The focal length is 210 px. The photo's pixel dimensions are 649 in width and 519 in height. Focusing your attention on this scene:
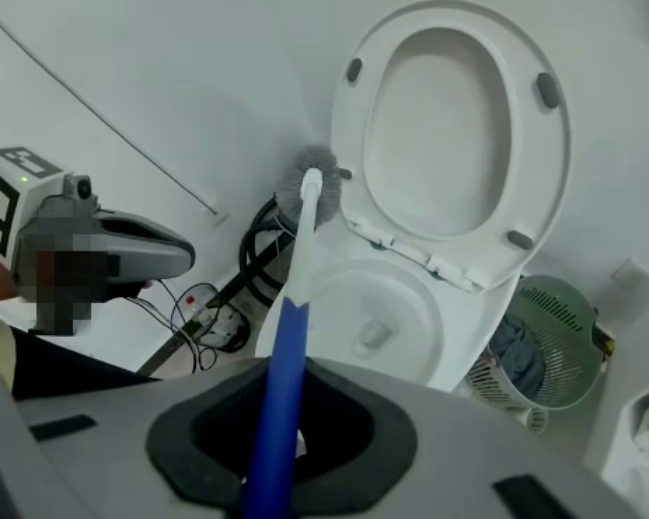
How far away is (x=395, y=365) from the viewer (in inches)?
17.81

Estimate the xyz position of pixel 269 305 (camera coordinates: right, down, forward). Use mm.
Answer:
(-232, 197, 876)

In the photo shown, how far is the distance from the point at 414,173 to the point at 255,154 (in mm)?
655

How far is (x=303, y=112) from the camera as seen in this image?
0.813 metres

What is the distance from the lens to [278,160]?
0.857 meters

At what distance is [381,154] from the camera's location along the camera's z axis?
1.171 feet

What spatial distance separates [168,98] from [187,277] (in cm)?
67.2

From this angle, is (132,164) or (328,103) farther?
(328,103)

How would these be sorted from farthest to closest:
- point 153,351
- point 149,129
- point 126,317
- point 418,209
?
point 153,351 → point 126,317 → point 149,129 → point 418,209

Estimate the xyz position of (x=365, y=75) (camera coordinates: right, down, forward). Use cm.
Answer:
(7.2, -28.2, 26.8)

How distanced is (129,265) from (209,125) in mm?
696

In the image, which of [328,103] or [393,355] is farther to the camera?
[328,103]

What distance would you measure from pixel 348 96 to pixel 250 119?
1.776ft

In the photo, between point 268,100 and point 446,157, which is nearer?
point 446,157

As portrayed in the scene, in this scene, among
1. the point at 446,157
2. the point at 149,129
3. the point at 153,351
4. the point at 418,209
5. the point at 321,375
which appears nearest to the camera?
the point at 321,375

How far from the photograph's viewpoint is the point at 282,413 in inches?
2.95

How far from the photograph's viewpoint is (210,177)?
26.73 inches

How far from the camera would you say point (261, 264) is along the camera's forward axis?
3.341ft

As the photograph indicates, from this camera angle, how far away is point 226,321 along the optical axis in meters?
0.798

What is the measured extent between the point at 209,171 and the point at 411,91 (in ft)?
2.232

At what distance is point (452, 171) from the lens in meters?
0.306

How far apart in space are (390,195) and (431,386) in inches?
13.56

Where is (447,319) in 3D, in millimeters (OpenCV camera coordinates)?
(230, 109, 368)
